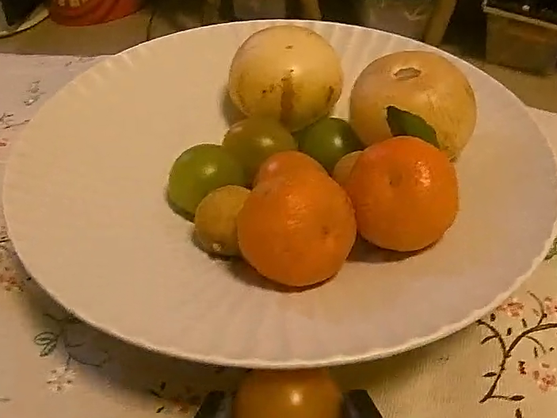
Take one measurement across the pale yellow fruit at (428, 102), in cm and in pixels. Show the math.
Real size ≈ 4.9 cm
Edge pixels: (351, 91), (476, 110)
Size in pixels = √((476 − 351)² + (110 − 91)²) = 126 px
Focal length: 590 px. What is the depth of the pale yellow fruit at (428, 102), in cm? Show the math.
Distance from the camera = focal length × real size ÷ size in pixels = 590 × 4.9 ÷ 126 = 22.9 cm
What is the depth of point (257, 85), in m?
0.24
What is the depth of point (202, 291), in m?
0.19
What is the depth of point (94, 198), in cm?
21.7
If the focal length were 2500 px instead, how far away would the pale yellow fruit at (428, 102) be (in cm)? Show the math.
Distance from the camera = focal length × real size ÷ size in pixels = 2500 × 4.9 ÷ 126 = 97.2 cm
